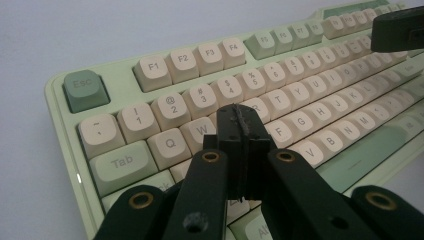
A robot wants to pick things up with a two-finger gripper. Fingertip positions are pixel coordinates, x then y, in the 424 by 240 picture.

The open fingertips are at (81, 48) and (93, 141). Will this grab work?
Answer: No

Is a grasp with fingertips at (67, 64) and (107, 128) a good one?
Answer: No

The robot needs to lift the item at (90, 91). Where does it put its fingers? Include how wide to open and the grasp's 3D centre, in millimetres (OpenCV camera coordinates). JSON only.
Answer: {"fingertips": [[42, 104], [122, 78]], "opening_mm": 40, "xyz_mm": [-67, -16, 115]}

